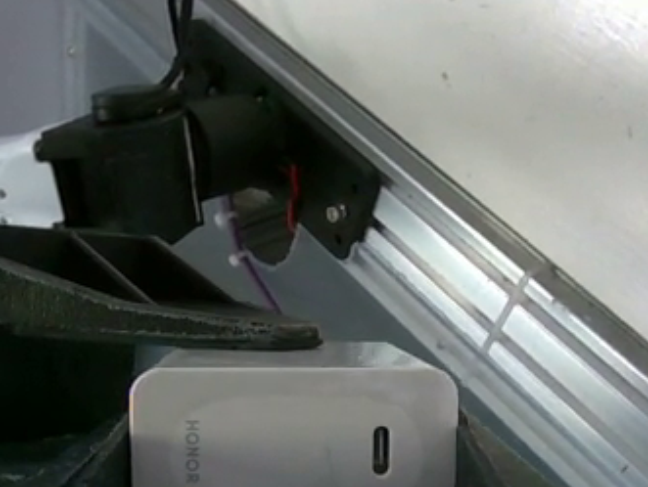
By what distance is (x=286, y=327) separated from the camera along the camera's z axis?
0.535 ft

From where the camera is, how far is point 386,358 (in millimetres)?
140

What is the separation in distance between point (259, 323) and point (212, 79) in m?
0.401

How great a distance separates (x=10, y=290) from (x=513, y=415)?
32.6 cm

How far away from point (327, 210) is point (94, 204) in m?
0.141

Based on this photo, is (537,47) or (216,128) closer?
(537,47)

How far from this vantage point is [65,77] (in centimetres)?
74.4

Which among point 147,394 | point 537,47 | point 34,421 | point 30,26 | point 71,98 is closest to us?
point 147,394

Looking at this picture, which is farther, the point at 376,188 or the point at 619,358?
the point at 376,188

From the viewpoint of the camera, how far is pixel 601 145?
0.345 metres

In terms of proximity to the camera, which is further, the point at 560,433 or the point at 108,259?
the point at 560,433

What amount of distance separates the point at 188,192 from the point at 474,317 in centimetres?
17.7

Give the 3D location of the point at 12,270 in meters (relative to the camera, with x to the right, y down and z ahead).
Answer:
(-0.068, 0.006, 0.168)

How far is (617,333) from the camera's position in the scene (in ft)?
1.192

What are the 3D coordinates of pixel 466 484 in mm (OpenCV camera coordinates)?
(22, 36, 113)

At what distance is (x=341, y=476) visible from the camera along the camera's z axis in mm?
126

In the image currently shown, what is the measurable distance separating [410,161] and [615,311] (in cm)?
14.1

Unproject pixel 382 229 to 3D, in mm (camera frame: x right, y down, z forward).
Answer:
(36, -7, 470)

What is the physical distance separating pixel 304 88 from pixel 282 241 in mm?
114

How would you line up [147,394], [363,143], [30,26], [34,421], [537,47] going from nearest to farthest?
[147,394]
[34,421]
[537,47]
[363,143]
[30,26]

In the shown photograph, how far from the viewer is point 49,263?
0.206 m

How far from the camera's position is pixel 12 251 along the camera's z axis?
19.9 cm

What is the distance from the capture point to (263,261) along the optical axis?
57.1 centimetres
